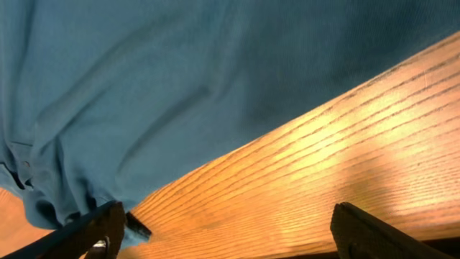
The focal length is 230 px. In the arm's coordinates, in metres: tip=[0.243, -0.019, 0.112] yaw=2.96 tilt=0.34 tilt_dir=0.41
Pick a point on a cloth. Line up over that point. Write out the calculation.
Cloth: pixel (147, 83)
Spot straight below the gripper: (271, 88)
Offset right in the picture: about -0.118 m
Offset up in the picture: about -0.011 m, after correcting for the viewing angle (in raw pixels, the point is above the landing spot)
Picture right, in the arm's axes = (cos(yaw), sin(yaw)) = (cos(2.96), sin(2.96)) = (-0.984, 0.181)
Picture up, in the arm's axes = (-sin(yaw), cos(yaw)) = (-0.181, -0.984)
Move = offset right * picture right + offset up * picture up = -0.118 * (-0.984, 0.181) + (-0.011) * (-0.181, -0.984) = (0.118, -0.011) m
New position = tip + move = (0.243, -0.019) + (0.118, -0.011) = (0.361, -0.030) m
Distance to move = sqrt(0.118^2 + (-0.011)^2) = 0.119 m
Lined up before moving (within 0.02 m)? 0.119 >= 0.02, so no
